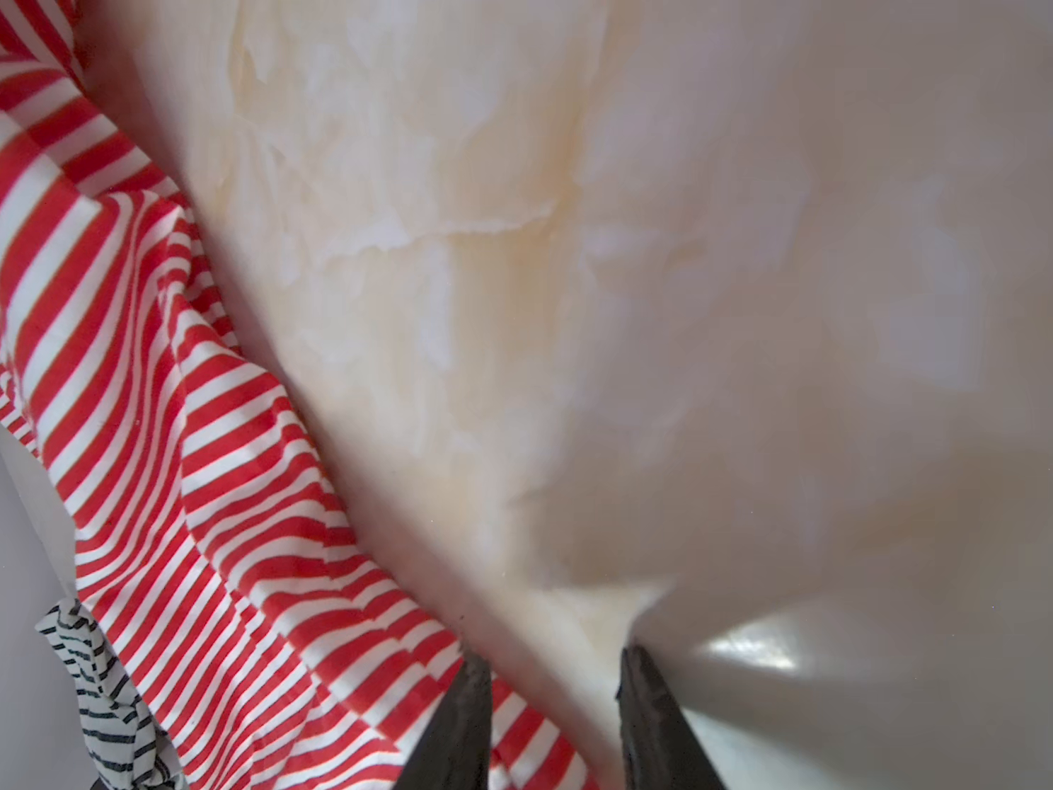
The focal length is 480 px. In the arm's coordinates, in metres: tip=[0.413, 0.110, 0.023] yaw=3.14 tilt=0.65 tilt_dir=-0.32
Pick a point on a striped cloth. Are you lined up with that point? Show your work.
Striped cloth: pixel (131, 444)
Spot straight below the gripper: (580, 642)
Offset right in the image ≈ -0.145 m
Offset up in the image ≈ 0.023 m
Image right, in the arm's axes = (cos(yaw), sin(yaw)) = (cos(3.14), sin(3.14)) = (-1.000, 0.002)
Image up, in the arm's axes = (-sin(yaw), cos(yaw)) = (-0.002, -1.000)
Move = offset right × image right + offset up × image up = -0.145 × (-1.000, 0.002) + 0.023 × (-0.002, -1.000) = (0.145, -0.023) m
Target = tip + move = (0.413, 0.110) + (0.145, -0.023) = (0.558, 0.087) m
Distance to move = √(0.145² + (-0.023)²) = 0.147 m
Lined up (within 0.02 m)? 0.147 ≥ 0.02, so no
